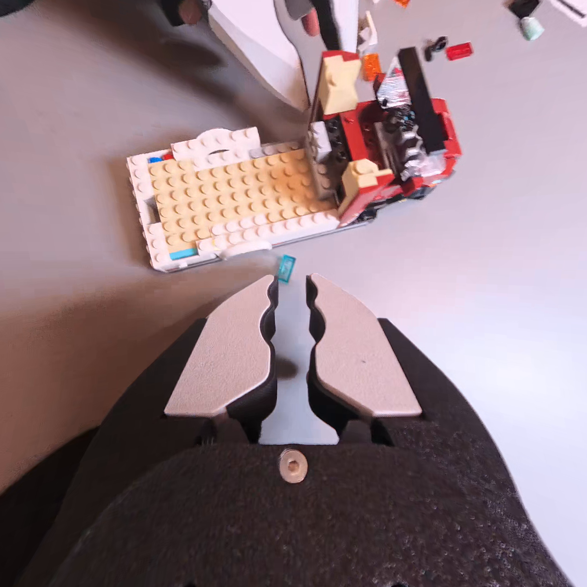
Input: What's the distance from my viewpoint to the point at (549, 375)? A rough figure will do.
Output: 0.17 meters
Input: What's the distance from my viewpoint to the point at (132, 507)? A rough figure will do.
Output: 0.04 meters
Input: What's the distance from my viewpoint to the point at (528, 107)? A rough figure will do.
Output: 0.18 meters
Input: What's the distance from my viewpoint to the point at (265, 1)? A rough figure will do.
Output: 0.10 meters
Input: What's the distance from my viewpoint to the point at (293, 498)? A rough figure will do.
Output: 0.05 meters
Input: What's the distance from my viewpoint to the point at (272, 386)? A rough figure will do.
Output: 0.07 meters
